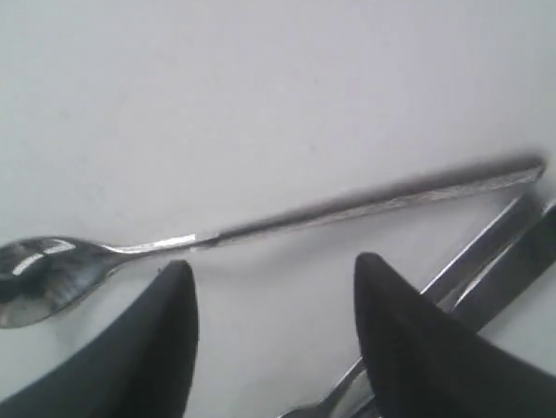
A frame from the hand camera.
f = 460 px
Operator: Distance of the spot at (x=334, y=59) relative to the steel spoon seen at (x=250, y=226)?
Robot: Straight line: 2.7 inches.
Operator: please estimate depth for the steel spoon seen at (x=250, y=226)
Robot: It's roughly 6.7 inches from the lens.
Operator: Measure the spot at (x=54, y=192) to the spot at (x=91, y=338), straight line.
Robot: It comes to 2.2 inches.
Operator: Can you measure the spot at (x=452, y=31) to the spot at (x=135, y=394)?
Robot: Roughly 6.2 inches.
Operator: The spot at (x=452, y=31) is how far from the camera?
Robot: Around 6.6 inches.
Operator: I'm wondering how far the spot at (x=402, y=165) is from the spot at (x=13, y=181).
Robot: The distance is about 5.5 inches.
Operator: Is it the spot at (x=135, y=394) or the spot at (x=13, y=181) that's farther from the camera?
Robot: It would be the spot at (x=13, y=181).
